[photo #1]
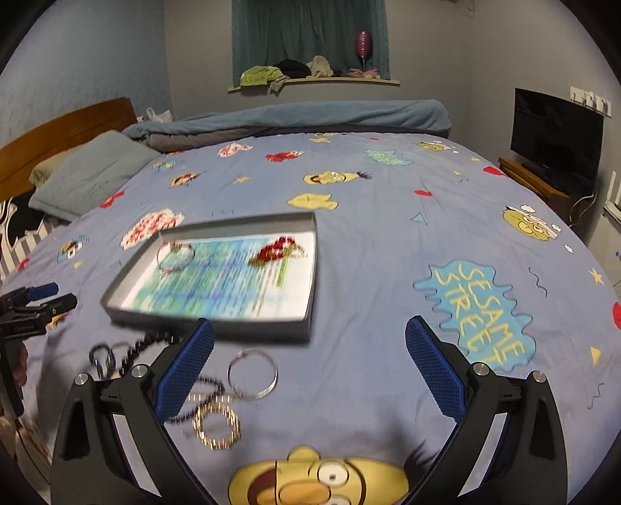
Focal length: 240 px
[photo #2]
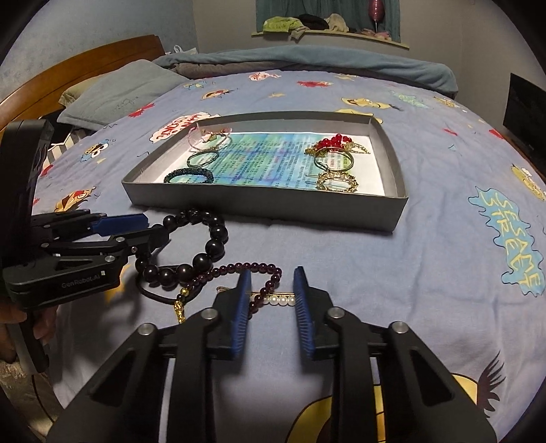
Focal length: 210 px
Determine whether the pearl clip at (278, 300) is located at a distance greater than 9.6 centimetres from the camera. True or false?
true
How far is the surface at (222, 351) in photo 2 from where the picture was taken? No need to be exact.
It's roughly 6 centimetres from the lens.
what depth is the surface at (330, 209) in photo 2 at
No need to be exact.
Estimated at 15 centimetres.
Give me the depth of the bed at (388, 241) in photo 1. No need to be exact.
33 centimetres, roughly.
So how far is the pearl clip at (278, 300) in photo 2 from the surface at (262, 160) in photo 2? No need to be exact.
18 centimetres
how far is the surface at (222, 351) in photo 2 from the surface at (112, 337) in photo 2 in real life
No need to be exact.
Somewhere around 13 centimetres.
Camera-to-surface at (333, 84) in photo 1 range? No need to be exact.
About 178 centimetres.
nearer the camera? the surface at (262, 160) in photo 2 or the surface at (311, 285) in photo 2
The surface at (311, 285) in photo 2 is closest.
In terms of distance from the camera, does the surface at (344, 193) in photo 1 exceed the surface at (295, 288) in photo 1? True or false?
true
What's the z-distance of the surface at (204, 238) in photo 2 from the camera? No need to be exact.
It's about 17 centimetres away.
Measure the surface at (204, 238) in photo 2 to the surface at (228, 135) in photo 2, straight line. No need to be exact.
Looks like 22 centimetres.
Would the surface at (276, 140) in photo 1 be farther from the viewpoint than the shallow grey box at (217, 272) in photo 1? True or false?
true
